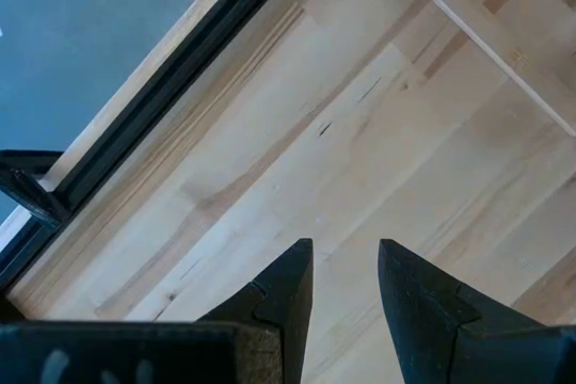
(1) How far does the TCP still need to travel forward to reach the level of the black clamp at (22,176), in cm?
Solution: 17.1
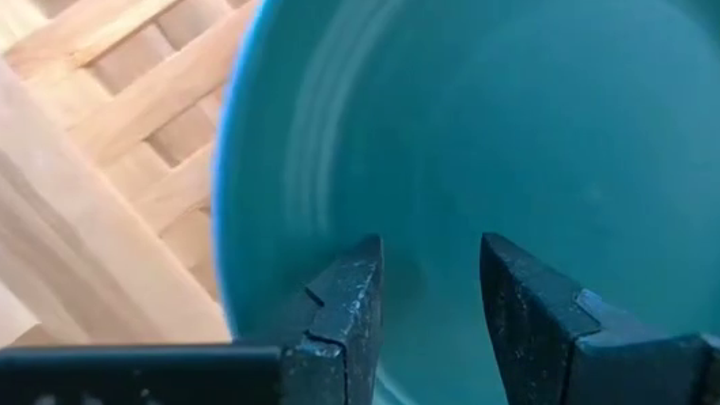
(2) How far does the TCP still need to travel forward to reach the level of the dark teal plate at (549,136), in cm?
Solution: 2.6
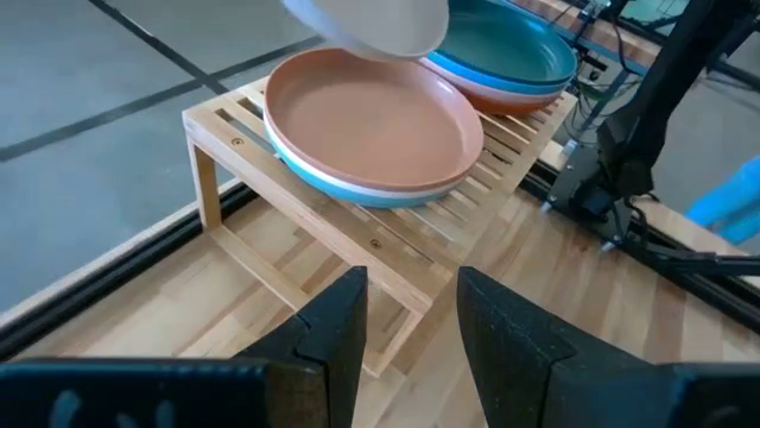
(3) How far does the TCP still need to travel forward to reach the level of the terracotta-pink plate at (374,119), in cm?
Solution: 25.4
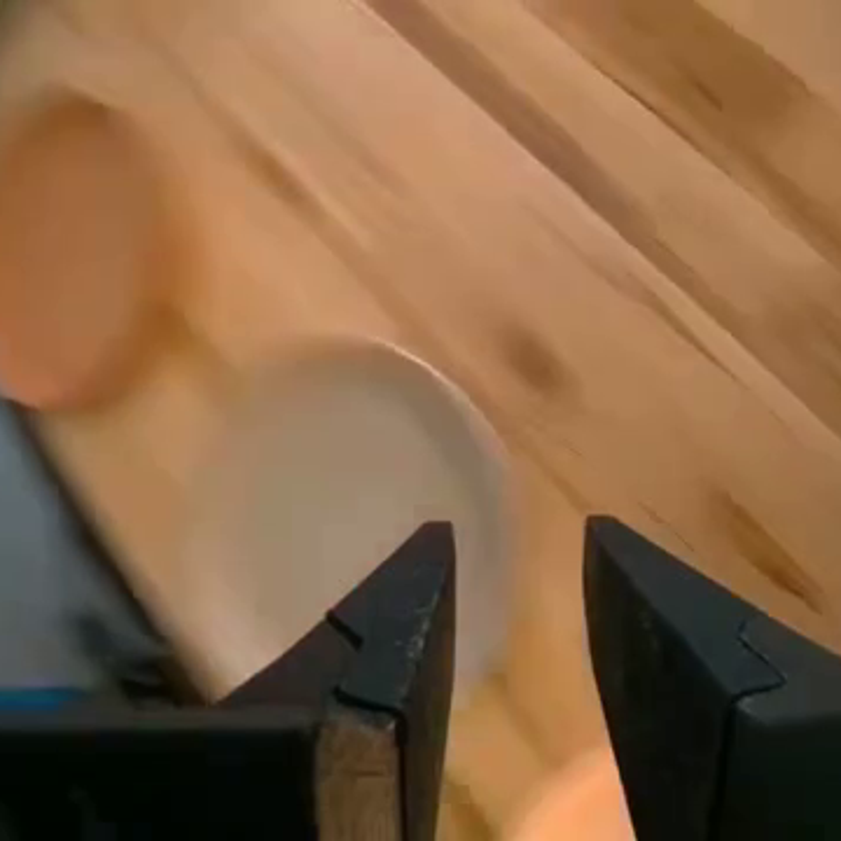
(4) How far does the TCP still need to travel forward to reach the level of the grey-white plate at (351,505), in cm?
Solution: 24.3
